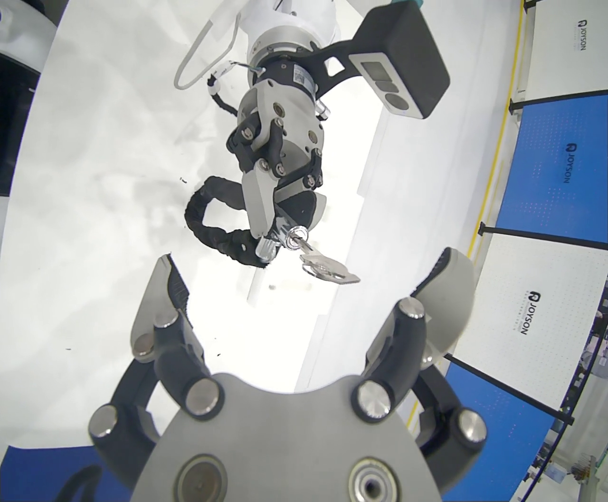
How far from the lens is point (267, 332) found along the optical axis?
1.744 feet

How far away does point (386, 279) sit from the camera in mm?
1745

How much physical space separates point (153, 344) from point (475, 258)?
3168 mm

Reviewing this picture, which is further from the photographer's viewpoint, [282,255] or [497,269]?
[497,269]

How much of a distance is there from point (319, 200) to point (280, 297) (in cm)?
34.9

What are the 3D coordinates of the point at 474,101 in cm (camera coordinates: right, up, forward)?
(156.6, 124.1, 186.0)

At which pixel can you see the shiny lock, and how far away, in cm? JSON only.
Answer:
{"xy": [290, 235], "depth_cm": 15.9}

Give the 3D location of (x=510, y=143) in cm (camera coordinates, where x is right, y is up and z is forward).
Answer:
(231.9, 106.3, 226.4)

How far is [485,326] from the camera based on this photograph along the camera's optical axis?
2.297m

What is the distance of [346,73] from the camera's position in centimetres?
19.1

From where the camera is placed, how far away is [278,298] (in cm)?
48.2

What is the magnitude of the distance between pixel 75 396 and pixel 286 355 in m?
0.415

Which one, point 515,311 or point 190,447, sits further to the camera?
point 515,311

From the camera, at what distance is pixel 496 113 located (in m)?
2.112

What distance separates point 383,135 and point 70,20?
1.482 metres

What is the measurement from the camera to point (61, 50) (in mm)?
262

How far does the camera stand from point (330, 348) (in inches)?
62.01

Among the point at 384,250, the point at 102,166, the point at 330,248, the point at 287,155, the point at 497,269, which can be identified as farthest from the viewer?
the point at 497,269
